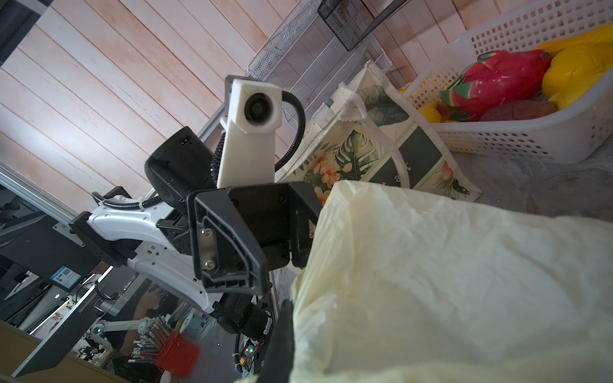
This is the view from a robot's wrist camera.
(1) How far away from the viewer does the spot at pixel (x=177, y=347) sit? In inches, please.
Solution: 27.0 inches
(2) I want to know how far the spot at pixel (x=249, y=131) is from the camera. In inches, please.
Solution: 6.2 inches
(3) Depth estimate for the spot at pixel (x=186, y=314), please. In inches, please.
Solution: 36.3 inches
(4) Tell me the distance from the viewpoint to the spot at pixel (x=43, y=41). In inches, please.
Solution: 23.6 inches
(5) distance from camera to the spot at pixel (x=360, y=126)? In inches, please.
Solution: 11.2 inches
(6) Depth-wise, the spot at pixel (x=185, y=64) or the spot at pixel (x=453, y=16): which comes first?
Solution: the spot at pixel (x=453, y=16)
